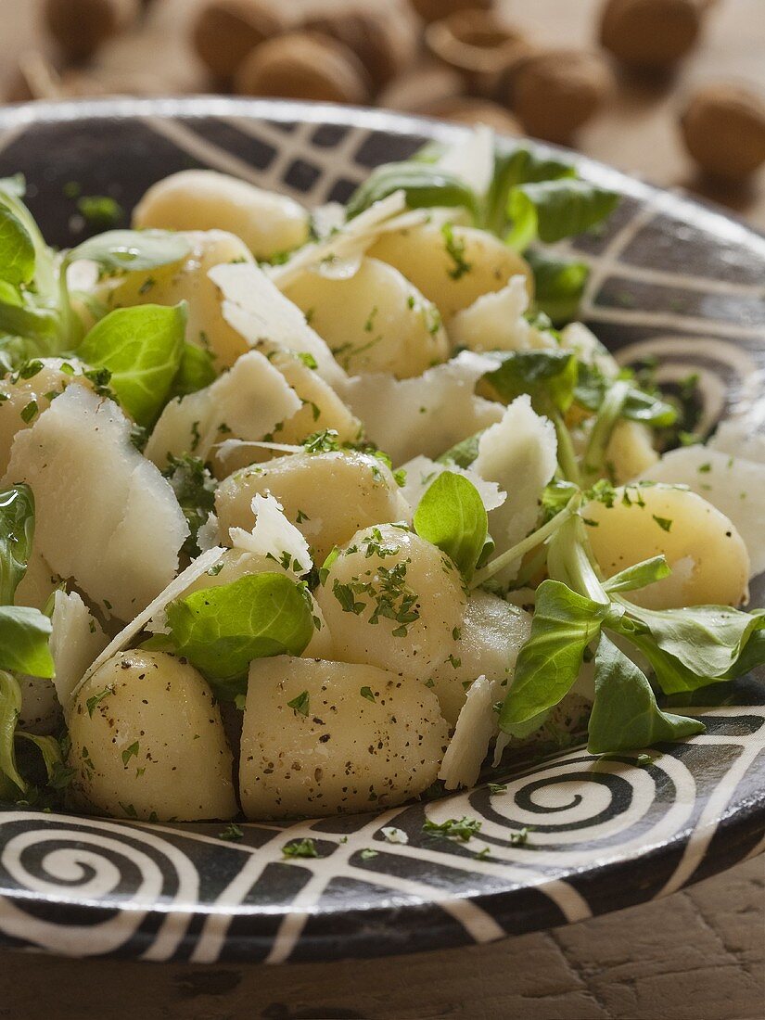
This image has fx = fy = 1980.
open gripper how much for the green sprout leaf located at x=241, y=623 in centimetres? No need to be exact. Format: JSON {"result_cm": 2}
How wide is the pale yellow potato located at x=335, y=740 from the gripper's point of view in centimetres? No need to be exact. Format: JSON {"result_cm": 3}
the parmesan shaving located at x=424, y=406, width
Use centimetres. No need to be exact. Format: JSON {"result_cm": 2}
